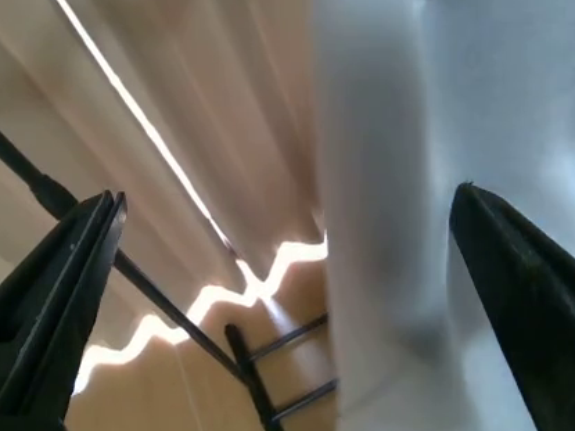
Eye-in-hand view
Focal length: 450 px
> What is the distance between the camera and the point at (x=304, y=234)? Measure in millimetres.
1172 millimetres
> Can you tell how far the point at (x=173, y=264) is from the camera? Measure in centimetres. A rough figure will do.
111 centimetres
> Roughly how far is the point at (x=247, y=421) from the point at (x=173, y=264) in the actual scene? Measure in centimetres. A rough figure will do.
41 centimetres
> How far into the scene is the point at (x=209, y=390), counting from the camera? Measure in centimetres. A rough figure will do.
111 centimetres
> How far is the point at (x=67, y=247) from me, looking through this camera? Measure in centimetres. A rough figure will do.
12 centimetres
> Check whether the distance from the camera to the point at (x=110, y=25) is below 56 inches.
yep
